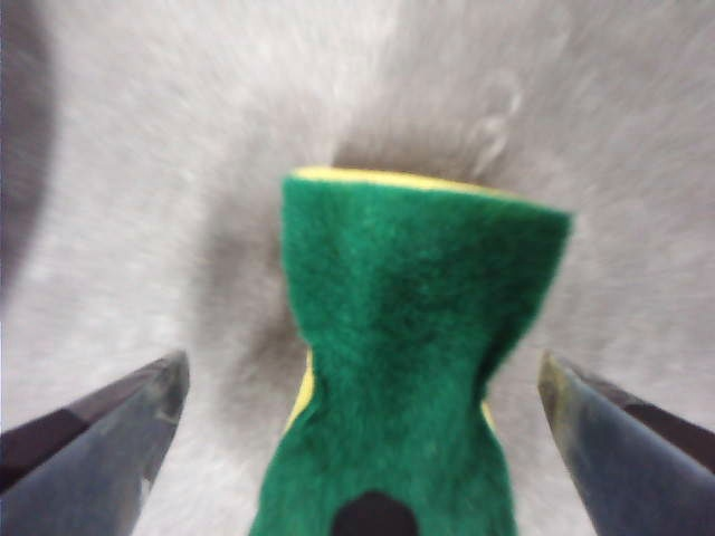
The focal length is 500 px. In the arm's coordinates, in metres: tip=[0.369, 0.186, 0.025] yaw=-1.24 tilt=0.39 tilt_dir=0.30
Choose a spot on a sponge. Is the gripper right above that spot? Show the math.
Sponge: at (420, 276)
Where the gripper would land: (365, 363)
Error right in the picture ≈ 0.011 m
Error up in the picture ≈ 0.024 m
Picture right, in the arm's axes = (cos(yaw), sin(yaw)) = (cos(-1.24), sin(-1.24)) = (0.325, -0.946)
Picture up, in the arm's axes = (-sin(yaw), cos(yaw)) = (0.946, 0.325)
Move = error right × picture right + error up × picture up = 0.011 × (0.325, -0.946) + 0.024 × (0.946, 0.325) = (0.026, -0.003) m
Target = tip + move = (0.369, 0.186) + (0.026, -0.003) = (0.395, 0.183) m
Length of the move = √(0.026² + (-0.003)²) = 0.026 m
Lined up (within 0.02 m)? 0.026 ≥ 0.02, so no
